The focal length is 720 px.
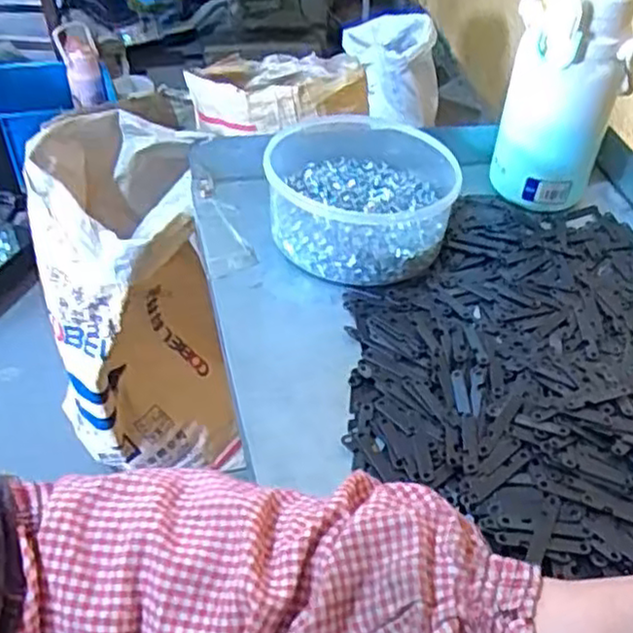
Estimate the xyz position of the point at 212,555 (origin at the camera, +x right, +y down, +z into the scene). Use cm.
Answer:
(-4.4, 10.2, 30.6)

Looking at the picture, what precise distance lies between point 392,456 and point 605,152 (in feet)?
1.439

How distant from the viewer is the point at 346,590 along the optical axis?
287 mm

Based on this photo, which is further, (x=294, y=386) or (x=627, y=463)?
(x=294, y=386)

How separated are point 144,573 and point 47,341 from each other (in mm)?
1416

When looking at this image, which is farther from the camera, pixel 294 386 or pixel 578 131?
pixel 578 131

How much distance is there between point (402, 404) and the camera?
0.454m

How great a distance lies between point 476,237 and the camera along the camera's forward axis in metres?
0.616

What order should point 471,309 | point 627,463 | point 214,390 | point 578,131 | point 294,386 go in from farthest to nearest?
point 214,390 > point 578,131 > point 471,309 > point 294,386 > point 627,463

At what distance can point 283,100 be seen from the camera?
128.0 cm

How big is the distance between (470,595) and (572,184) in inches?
17.99

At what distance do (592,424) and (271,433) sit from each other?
19.9 cm

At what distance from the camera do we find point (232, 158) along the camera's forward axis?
0.659 m

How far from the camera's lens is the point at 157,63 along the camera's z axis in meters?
2.636

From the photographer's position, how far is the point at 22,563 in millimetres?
300

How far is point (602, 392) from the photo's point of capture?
450 millimetres

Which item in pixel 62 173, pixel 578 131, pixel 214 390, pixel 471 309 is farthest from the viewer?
pixel 214 390

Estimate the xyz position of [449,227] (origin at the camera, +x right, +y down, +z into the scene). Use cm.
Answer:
(11.4, -7.5, 60.9)

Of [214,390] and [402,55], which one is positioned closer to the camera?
[214,390]

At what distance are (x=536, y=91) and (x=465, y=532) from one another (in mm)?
418

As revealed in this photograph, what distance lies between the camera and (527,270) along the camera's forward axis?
1.917 feet

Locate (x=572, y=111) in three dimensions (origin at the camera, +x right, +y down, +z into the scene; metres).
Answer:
(0.212, -0.168, 0.589)

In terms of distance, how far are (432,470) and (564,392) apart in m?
0.107
